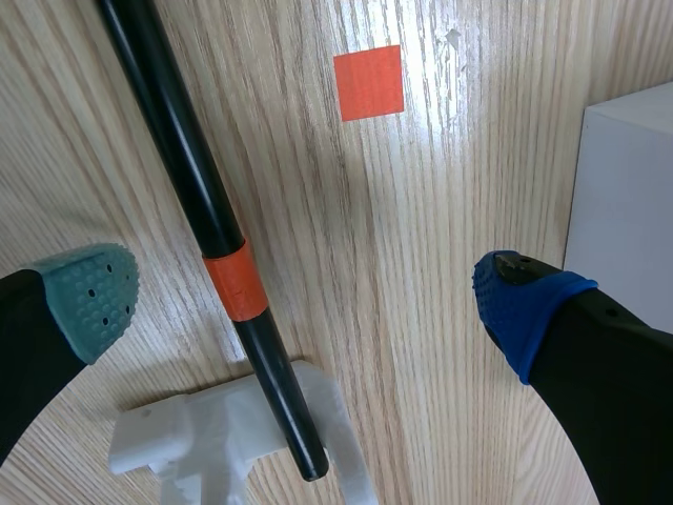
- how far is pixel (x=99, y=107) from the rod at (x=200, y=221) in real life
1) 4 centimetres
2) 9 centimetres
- 1) 4 centimetres
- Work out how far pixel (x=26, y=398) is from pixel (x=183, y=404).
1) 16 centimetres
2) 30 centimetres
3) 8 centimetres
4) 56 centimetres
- 3) 8 centimetres
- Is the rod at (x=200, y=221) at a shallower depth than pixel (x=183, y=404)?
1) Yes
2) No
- 1) Yes
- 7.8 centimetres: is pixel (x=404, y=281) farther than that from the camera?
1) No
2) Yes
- 2) Yes
